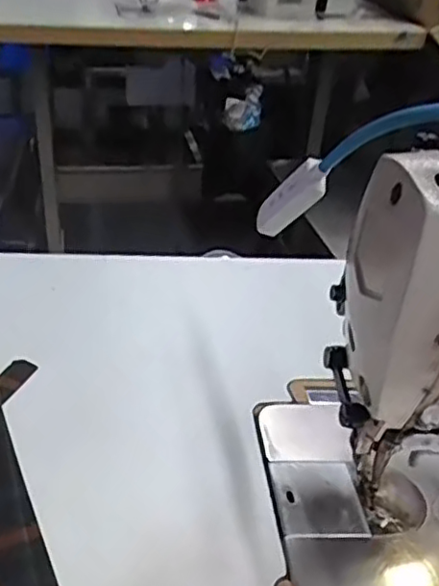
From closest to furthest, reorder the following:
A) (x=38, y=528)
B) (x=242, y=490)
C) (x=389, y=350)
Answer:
(x=389, y=350)
(x=38, y=528)
(x=242, y=490)

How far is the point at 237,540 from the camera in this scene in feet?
1.274

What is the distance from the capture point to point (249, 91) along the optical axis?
1.692 m

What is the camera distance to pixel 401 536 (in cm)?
41.0

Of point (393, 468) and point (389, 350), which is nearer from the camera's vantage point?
point (389, 350)

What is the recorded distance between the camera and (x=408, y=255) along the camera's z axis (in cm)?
31.1

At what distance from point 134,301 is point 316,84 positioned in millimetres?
1563

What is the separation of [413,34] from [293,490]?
142.1cm

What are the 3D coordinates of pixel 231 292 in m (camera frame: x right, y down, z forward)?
(0.011, 0.001, 0.626)

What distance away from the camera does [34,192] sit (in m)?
1.927

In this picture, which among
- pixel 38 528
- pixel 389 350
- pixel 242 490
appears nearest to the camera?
pixel 389 350

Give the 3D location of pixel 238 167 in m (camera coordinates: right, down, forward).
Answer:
(0.043, -0.302, 1.705)

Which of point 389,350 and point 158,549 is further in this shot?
point 158,549

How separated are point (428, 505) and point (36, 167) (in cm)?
165.4

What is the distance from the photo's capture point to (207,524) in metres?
0.397

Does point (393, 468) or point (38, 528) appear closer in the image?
point (38, 528)

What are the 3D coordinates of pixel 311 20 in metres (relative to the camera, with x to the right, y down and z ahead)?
(0.212, -0.635, 1.706)

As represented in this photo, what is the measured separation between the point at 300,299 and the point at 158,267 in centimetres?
15.0

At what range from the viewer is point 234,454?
44.6 cm

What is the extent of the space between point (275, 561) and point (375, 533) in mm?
73

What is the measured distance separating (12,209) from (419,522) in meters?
1.782

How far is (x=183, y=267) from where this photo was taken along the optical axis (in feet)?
2.120

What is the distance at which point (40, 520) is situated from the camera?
1.255 ft
